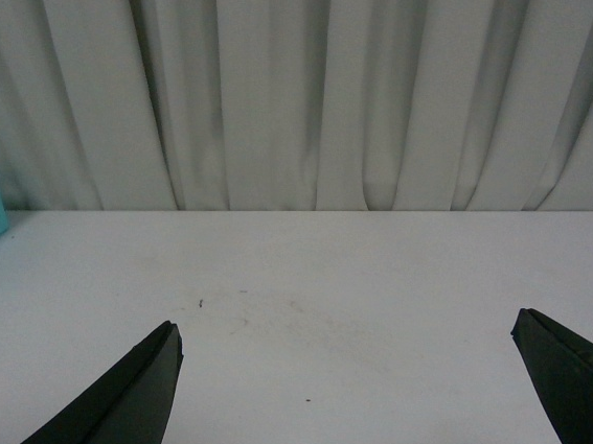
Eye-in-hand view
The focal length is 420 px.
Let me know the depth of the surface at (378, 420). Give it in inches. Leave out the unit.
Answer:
14.1
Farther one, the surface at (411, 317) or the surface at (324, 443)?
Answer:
surface at (411, 317)
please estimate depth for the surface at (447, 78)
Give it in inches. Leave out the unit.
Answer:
21.3
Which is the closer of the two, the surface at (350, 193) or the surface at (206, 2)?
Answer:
surface at (206, 2)
